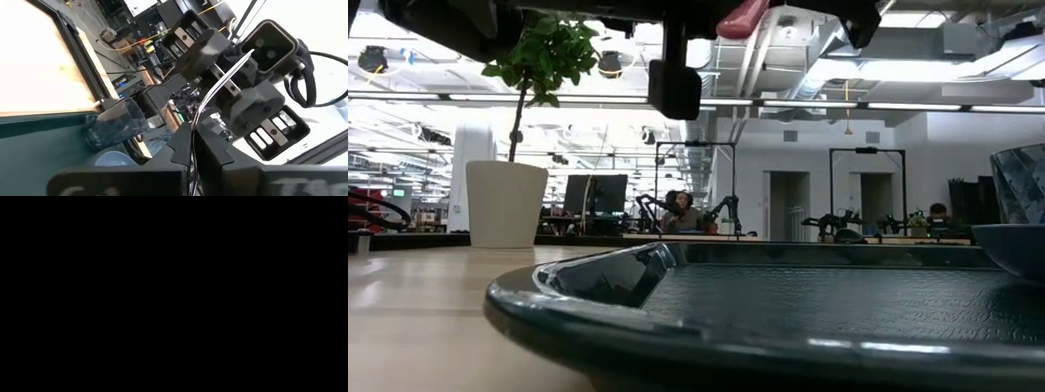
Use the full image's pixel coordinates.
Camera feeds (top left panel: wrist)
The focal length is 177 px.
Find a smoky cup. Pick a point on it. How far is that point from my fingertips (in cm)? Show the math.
Where the fingertips would meet: at (191, 130), depth: about 11.0 cm
Smoky cup: at (117, 128), depth: about 36.1 cm
Ahead = object depth - fingertip depth = 36.1 - 11.0 = 25.1 cm
Right of the fingertips: about -13.0 cm
Down from the fingertips: about 4.0 cm
Straight-line distance = sqrt(ahead^2 + right^2 + down^2) = sqrt(25.1^2 + (-13.0)^2 + 4.0^2) = 28.5 cm
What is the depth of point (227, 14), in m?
3.859
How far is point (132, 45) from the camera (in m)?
3.754
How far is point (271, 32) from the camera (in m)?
0.192
